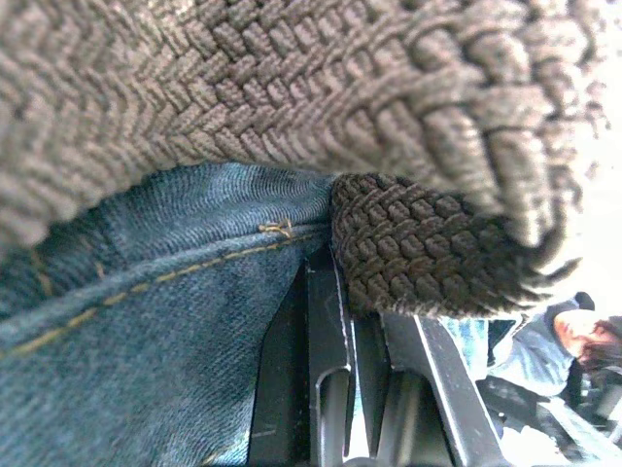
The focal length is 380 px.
Operator: I need to know if pixel (x=138, y=276) is closer than 9 centimetres to the camera.
Robot: Yep
Operator: Camera distance of pixel (x=315, y=226)?
Robot: The distance from the camera to pixel (x=315, y=226) is 9.3 centimetres.
Operator: How far is pixel (x=85, y=247) from where the picture was taken?
Robot: Relative to the camera, pixel (x=85, y=247) sits at a depth of 6.0 centimetres.
